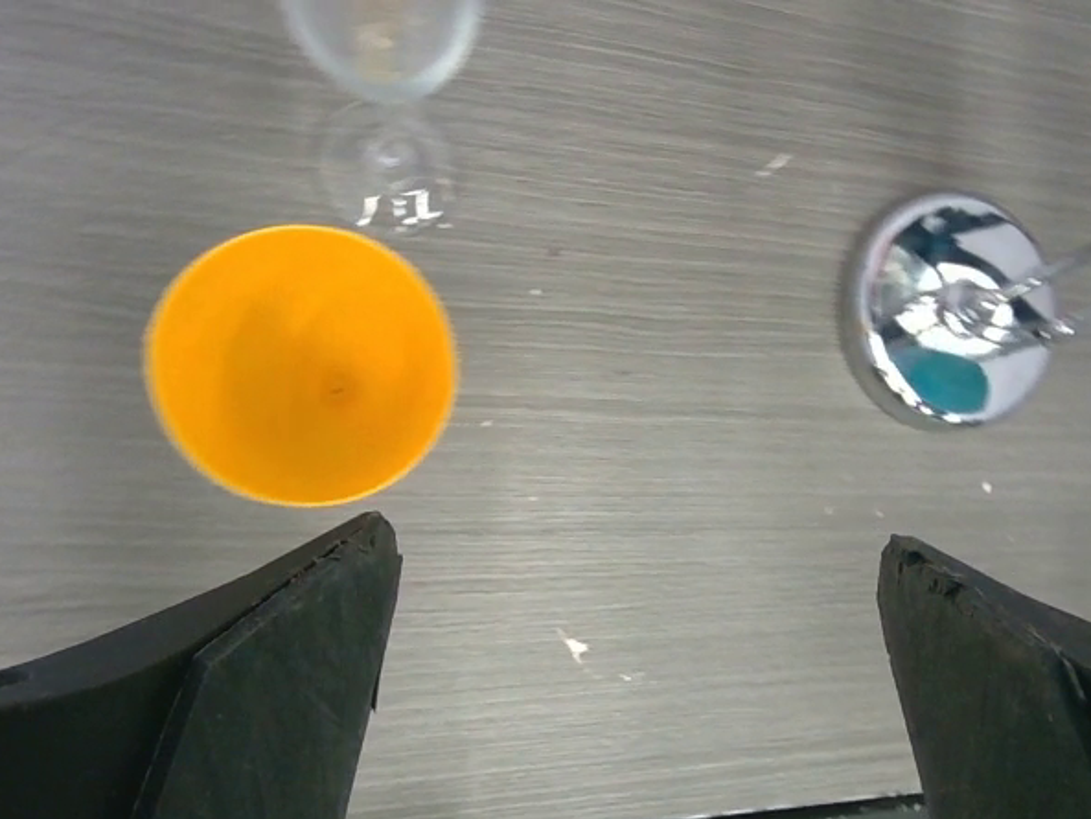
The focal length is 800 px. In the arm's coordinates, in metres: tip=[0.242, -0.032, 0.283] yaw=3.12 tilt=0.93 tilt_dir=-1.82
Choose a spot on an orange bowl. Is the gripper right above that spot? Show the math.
Orange bowl: at (302, 350)
Going straight down, the gripper lands at: (488, 491)
Gap right in the picture ≈ -0.079 m
Gap up in the picture ≈ 0.057 m
Picture right, in the arm's axes = (cos(yaw), sin(yaw)) = (cos(3.12), sin(3.12)) = (-1.000, 0.022)
Picture up, in the arm's axes = (-sin(yaw), cos(yaw)) = (-0.022, -1.000)
Move = gap right × picture right + gap up × picture up = -0.079 × (-1.000, 0.022) + 0.057 × (-0.022, -1.000) = (0.078, -0.059) m
New position = tip + move = (0.242, -0.032) + (0.078, -0.059) = (0.320, -0.091) m
Length of the move = √(0.078² + (-0.059)²) = 0.098 m
Lined up (within 0.02 m)? 0.098 ≥ 0.02, so no
